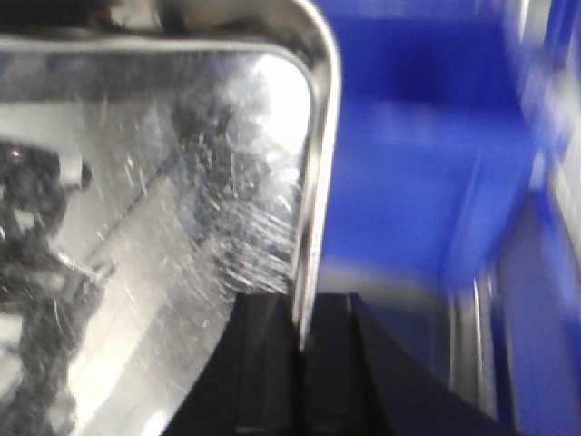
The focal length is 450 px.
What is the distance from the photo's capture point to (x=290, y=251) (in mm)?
143

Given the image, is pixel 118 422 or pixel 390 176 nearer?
pixel 118 422

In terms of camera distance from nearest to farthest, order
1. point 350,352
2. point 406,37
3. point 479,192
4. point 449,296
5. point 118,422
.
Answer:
point 350,352 < point 118,422 < point 479,192 < point 449,296 < point 406,37

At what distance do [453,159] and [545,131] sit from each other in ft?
0.182

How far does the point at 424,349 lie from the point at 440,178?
0.508 ft

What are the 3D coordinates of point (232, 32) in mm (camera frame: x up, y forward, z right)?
(61, 162, -21)

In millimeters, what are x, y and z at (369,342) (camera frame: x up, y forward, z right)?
(-28, 89, 15)

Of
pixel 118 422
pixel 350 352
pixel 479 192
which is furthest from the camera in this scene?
pixel 479 192

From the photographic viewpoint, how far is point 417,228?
33.8cm

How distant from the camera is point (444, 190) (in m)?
0.304

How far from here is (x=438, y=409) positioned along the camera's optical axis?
0.220 feet

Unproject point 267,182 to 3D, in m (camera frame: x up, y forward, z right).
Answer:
(0.007, 0.155, -0.008)

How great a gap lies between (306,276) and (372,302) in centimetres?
27.6

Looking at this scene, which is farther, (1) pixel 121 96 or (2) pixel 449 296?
(2) pixel 449 296

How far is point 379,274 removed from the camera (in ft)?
1.254

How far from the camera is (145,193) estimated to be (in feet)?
0.544

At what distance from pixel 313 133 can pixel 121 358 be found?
102 millimetres

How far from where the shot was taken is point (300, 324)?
106 mm

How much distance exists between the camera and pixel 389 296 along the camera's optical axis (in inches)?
15.01

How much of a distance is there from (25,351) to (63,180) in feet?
0.205

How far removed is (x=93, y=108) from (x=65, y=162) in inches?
0.89

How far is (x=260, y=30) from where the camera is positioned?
0.159 m

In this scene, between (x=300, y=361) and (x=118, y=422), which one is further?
(x=118, y=422)
